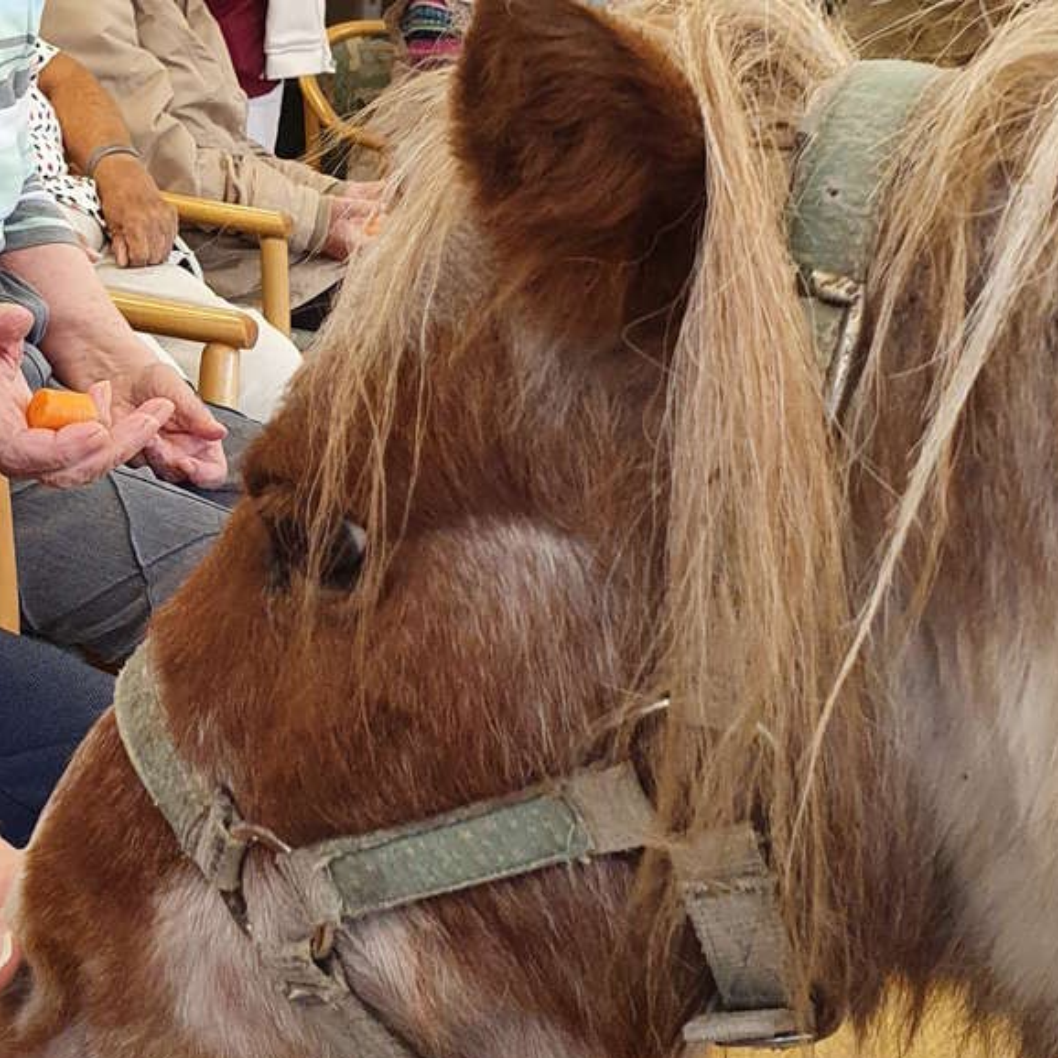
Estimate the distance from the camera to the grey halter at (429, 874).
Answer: Around 0.988 meters.
